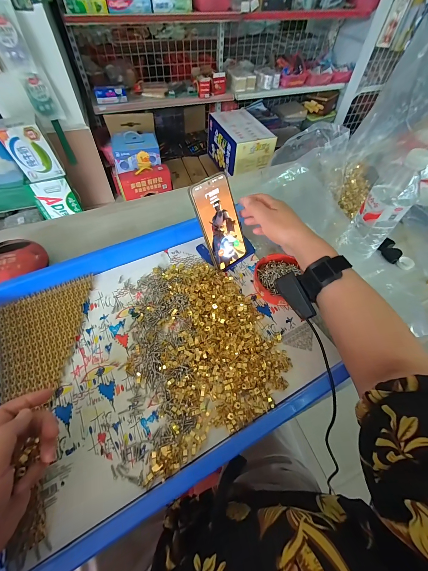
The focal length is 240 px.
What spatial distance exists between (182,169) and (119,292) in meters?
1.476

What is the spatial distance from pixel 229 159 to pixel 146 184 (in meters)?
0.533

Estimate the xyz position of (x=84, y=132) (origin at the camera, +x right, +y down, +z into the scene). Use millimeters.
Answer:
(-773, -909, 1432)

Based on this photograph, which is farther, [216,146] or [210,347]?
[216,146]

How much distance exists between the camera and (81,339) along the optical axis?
0.374 meters

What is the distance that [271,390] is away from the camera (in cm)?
33.1

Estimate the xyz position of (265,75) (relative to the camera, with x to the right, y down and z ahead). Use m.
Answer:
(0.357, -1.452, 1.660)

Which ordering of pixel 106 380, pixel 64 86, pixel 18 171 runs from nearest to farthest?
pixel 106 380
pixel 64 86
pixel 18 171

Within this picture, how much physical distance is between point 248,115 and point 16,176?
148.8 centimetres

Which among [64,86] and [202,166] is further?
[202,166]

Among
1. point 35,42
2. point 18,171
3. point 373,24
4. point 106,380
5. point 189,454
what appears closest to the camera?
point 189,454

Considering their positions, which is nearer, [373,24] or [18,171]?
[18,171]

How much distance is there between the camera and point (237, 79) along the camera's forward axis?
64.04 inches

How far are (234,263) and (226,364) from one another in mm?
198

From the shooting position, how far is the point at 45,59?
1.127 metres

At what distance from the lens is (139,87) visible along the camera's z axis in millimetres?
1545

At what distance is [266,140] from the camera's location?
4.672ft

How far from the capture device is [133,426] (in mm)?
311

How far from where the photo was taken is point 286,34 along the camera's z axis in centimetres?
176.4

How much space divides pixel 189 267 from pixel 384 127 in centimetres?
53.2

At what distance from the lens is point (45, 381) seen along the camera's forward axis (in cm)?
33.2

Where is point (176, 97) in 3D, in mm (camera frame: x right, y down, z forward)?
(-238, -1206, 1545)

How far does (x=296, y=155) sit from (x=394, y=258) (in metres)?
0.310
